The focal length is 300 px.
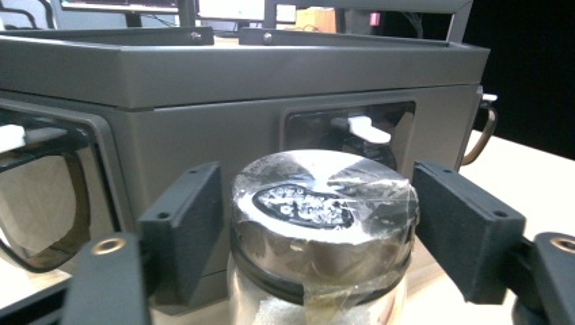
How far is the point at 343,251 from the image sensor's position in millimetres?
70

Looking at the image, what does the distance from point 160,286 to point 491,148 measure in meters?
0.48

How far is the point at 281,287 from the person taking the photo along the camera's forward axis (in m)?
0.07

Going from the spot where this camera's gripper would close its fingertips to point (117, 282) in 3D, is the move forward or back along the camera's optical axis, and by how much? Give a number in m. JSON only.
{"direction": "back", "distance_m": 0.058}

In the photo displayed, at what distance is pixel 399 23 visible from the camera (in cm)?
149.7

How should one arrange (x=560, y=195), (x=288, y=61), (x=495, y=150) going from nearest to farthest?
(x=288, y=61) < (x=560, y=195) < (x=495, y=150)

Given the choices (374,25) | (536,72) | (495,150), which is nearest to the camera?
(495,150)

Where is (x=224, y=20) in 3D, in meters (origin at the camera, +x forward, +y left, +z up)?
(1.805, 0.388, 0.876)

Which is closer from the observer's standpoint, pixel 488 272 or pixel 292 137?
pixel 488 272

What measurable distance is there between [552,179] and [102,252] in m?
0.44

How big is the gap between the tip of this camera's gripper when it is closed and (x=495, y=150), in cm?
41.4

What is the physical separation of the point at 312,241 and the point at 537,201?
32.7cm

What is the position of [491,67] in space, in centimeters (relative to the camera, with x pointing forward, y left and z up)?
(121.4, -84.8, 40.0)

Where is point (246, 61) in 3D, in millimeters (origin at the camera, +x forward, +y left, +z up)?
(141, 20, 49)

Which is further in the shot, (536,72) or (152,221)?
(536,72)

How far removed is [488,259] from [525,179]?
0.34 meters

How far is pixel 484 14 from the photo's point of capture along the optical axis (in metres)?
1.21

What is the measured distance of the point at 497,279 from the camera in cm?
7.2

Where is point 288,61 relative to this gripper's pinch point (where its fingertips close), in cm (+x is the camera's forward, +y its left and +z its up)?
(3.7, 0.9, 5.9)

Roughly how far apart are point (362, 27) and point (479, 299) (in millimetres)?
1669

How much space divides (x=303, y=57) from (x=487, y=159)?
348 millimetres

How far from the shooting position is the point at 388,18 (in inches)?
59.40

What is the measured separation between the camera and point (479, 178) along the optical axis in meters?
0.33

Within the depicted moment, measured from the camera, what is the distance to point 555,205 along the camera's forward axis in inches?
11.13

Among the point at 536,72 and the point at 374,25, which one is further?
the point at 374,25

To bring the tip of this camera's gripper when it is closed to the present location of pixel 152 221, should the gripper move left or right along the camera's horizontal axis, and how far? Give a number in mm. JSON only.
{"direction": "left", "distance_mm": 41}

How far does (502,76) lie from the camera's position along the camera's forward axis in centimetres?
118.4
